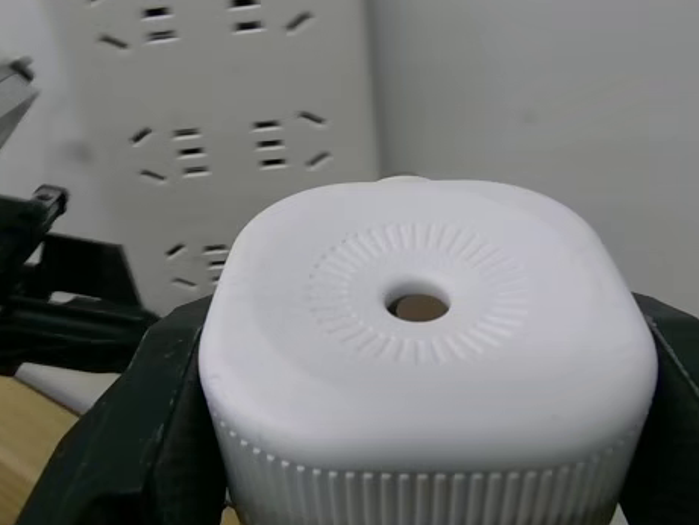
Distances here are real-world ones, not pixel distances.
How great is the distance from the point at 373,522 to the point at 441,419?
1.4 centimetres

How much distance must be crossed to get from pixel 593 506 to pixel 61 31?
0.597 feet

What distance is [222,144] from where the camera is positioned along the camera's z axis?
0.187 m

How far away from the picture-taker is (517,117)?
0.580 ft

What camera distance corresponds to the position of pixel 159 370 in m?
0.072

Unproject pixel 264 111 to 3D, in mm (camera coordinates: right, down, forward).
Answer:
(-25, -45, 175)

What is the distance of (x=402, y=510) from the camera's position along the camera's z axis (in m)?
0.063

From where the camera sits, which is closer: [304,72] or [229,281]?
[229,281]

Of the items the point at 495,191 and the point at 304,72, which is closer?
the point at 495,191

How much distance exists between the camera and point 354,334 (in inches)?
2.84

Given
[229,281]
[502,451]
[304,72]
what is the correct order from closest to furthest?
1. [502,451]
2. [229,281]
3. [304,72]

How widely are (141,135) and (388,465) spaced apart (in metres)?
0.162

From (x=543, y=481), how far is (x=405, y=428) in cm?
1.6

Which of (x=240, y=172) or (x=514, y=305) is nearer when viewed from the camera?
(x=514, y=305)

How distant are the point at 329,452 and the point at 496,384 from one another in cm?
1.9

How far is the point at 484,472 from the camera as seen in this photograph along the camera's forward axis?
0.200 feet

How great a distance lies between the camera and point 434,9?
171 millimetres

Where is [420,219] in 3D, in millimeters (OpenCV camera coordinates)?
(11, -7, 92)

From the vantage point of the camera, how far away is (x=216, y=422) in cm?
7.0

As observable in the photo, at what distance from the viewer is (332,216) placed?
0.093 metres

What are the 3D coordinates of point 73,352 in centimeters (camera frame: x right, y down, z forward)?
(-9.2, 3.0, 20.0)

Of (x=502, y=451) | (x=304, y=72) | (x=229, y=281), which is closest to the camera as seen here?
(x=502, y=451)

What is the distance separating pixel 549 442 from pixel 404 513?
1.7cm
